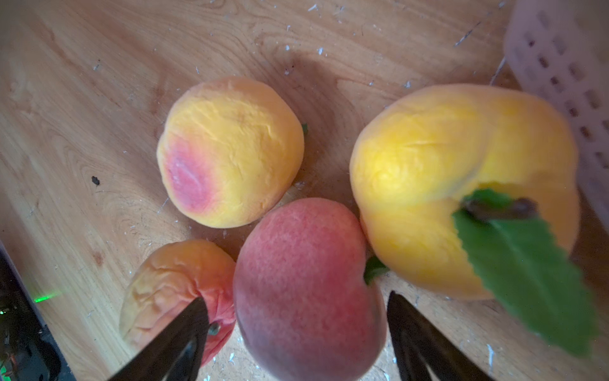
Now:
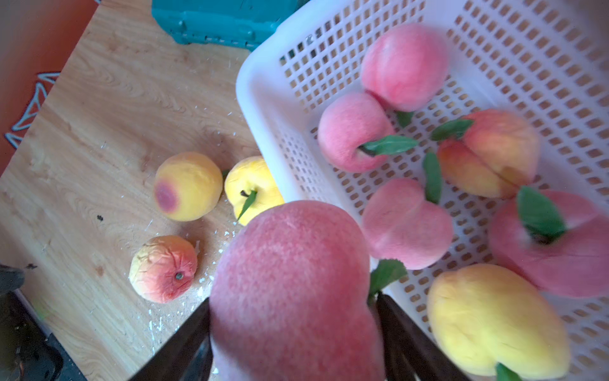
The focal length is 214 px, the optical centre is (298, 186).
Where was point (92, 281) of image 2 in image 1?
[88, 271]
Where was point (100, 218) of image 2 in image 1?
[96, 181]
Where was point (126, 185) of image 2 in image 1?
[130, 134]
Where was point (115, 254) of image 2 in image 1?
[117, 240]
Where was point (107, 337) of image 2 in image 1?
[110, 355]
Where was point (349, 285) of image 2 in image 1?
moved
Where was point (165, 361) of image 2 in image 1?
on the gripper
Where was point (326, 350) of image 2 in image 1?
moved
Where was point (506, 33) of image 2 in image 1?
out of view
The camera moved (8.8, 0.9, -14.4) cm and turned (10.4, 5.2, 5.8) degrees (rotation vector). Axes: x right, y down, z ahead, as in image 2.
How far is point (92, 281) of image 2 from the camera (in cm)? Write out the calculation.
In image 1: (88, 271)
Lens distortion: small
With the camera's turn undone = (88, 271) rotated by (-10.4, -5.2, -5.8) degrees = (32, 361)
Parallax in y = 361 - 281 = 80 px
Pixels from centre = 361 - 186 = 175 px
Depth = (focal length × move down - pixels from centre × move ahead) / parallax = (214 × 0.9 - 175 × (-14.4)) / 80 = (192.6 - (-2520)) / 80 = 2712.6 / 80 = 33.9 cm
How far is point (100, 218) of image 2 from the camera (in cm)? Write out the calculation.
In image 1: (96, 181)
Lens distortion: small
With the camera's turn undone = (96, 181) rotated by (-10.4, -5.2, -5.8) degrees = (53, 246)
Parallax in x = 53 - 100 = -47 px
Pixels from centre = 53 - 298 = -245 px
Depth = (focal length × move right - pixels from centre × move ahead) / parallax = (214 × 8.8 - (-245) × (-14.4)) / (-47) = (1883.2 - 3528) / (-47) = -1644.8 / (-47) = 35.0 cm
